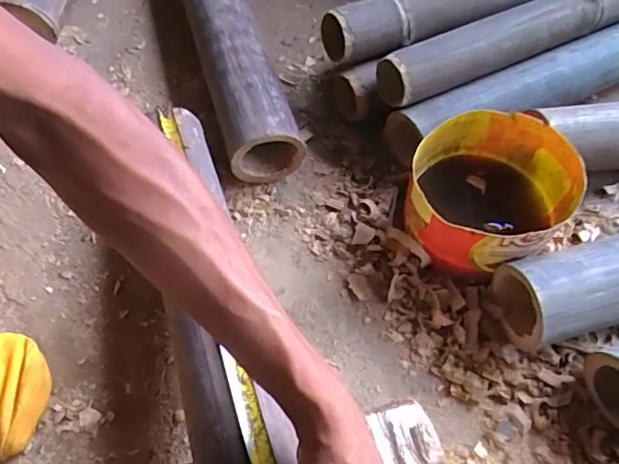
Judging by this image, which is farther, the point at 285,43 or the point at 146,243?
the point at 285,43

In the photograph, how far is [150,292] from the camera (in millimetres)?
499

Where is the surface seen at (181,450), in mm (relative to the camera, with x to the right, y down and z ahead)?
(-110, 188, 424)

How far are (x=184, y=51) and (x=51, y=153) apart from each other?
0.47 m

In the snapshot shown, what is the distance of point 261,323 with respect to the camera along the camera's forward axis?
260 mm

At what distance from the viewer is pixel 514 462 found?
0.42 meters

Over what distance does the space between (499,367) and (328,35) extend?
1.288ft

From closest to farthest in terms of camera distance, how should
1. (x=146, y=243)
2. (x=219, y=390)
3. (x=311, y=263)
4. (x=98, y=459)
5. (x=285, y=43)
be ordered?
(x=146, y=243) < (x=219, y=390) < (x=98, y=459) < (x=311, y=263) < (x=285, y=43)

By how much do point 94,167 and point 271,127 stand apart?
0.28 m

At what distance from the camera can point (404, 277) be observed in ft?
1.59

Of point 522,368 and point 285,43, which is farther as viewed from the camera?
point 285,43

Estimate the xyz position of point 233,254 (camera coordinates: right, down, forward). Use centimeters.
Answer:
(-4.1, 1.2, 26.8)

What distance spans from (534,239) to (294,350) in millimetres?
265

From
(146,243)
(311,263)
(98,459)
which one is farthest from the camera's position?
(311,263)

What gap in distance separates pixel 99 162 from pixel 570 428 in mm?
427

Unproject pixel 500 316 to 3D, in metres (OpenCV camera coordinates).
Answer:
(0.178, 0.079, 0.461)

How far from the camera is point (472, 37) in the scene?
20.03 inches

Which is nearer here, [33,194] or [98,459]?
[98,459]

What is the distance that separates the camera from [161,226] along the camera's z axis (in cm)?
25.4

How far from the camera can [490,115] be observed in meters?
0.48

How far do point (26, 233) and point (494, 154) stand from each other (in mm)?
506

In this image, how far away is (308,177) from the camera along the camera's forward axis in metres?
0.57

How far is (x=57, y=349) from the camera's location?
1.525 feet
